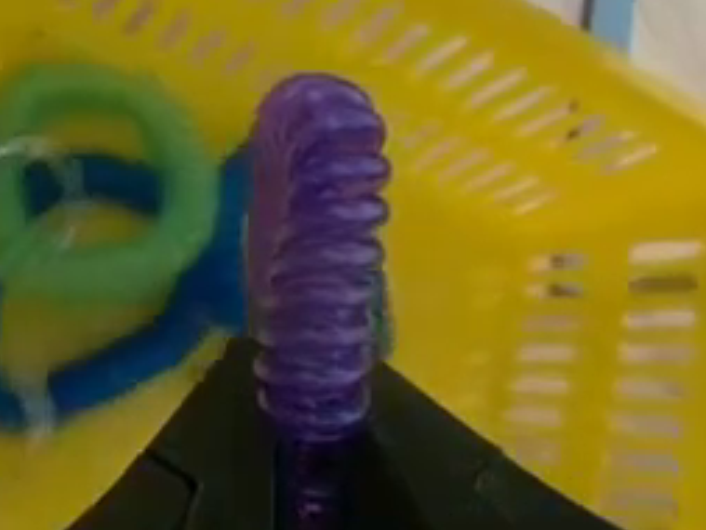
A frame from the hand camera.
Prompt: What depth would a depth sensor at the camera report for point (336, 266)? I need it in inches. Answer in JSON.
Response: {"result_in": 3.1}

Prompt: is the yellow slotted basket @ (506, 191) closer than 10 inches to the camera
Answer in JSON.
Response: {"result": true}

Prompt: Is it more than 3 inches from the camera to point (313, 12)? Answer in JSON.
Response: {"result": true}

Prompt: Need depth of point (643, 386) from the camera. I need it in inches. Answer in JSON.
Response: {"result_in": 7.4}

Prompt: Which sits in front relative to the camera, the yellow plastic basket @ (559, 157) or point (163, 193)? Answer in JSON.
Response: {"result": "point (163, 193)"}

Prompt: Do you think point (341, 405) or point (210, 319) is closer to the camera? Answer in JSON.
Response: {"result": "point (341, 405)"}

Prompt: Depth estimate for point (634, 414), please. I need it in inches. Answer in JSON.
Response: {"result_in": 7.4}

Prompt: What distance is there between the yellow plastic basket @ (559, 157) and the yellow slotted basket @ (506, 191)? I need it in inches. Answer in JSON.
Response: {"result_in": 0.6}

